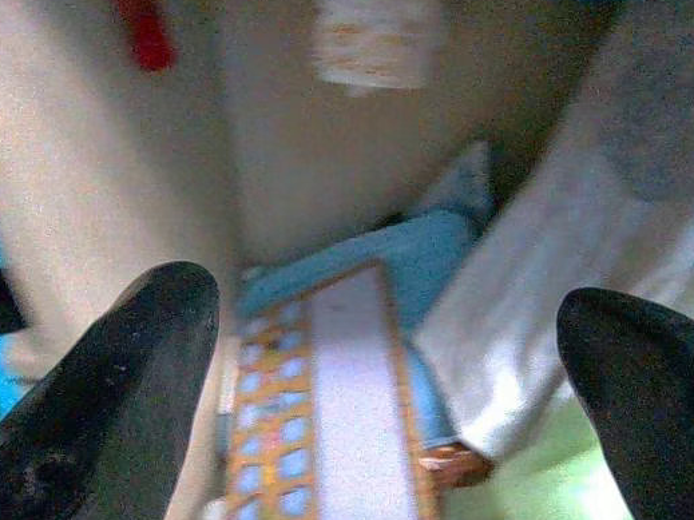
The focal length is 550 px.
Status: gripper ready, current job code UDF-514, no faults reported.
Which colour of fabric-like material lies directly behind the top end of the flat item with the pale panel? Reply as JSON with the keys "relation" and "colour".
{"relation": "behind", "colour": "blue"}
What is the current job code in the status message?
UDF-514
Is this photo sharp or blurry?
The photo is blurry and grainy.
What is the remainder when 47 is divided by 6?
The remainder is 5.
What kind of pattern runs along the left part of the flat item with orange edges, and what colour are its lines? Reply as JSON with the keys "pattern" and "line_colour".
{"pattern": "grid", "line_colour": "orange"}
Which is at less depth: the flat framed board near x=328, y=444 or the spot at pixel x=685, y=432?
The spot at pixel x=685, y=432.
